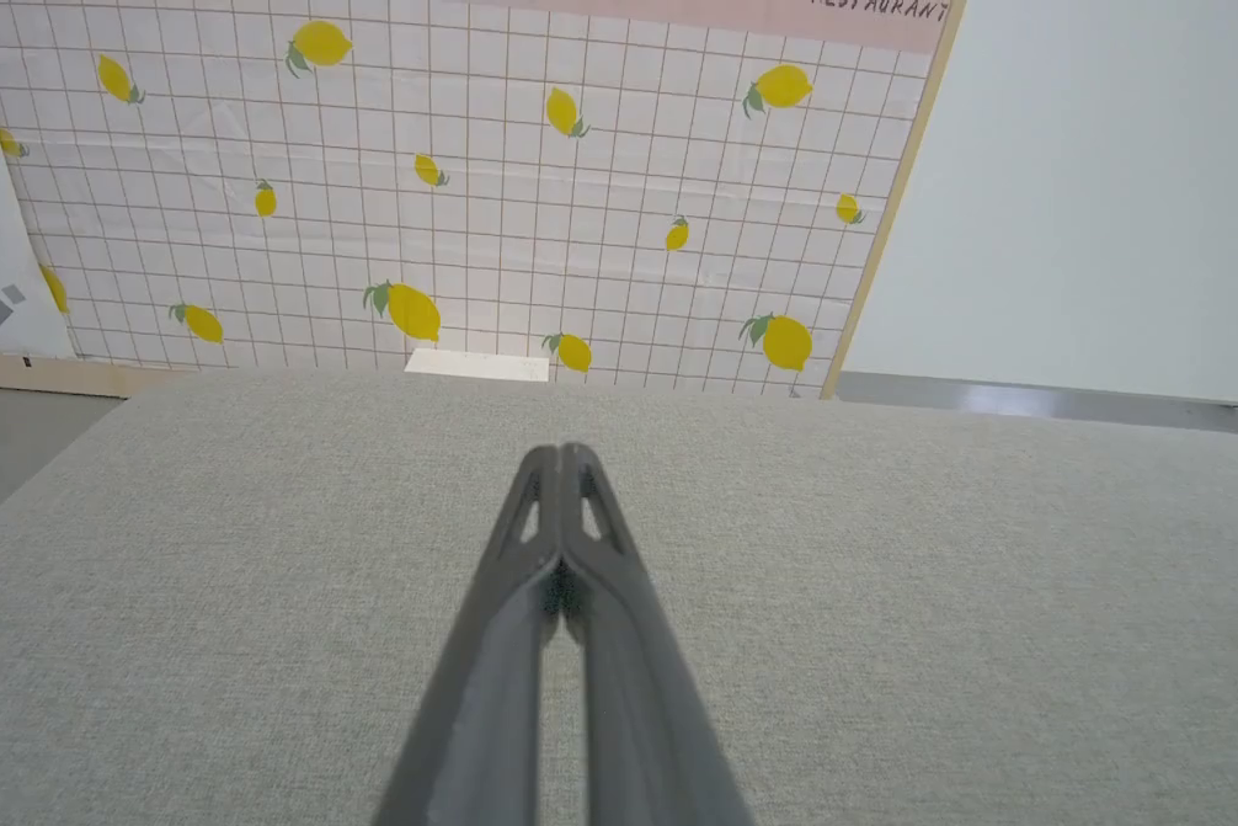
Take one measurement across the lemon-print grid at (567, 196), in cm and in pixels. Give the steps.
Physical size ≈ 123.6 cm
Endpoints: (15, 170), (880, 211)
Size in pixels = √((880 − 15)² + (211 − 170)²) = 866 px
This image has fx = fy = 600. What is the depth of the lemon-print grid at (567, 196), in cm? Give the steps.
Depth = focal length × physical size ÷ size in pixels = 600 × 123.6 ÷ 866 = 85.6 cm
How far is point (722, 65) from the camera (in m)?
0.76
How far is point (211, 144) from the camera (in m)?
0.82
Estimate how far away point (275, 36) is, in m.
0.75
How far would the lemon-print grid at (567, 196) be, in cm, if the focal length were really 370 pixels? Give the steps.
Depth = focal length × physical size ÷ size in pixels = 370 × 123.6 ÷ 866 = 52.8 cm
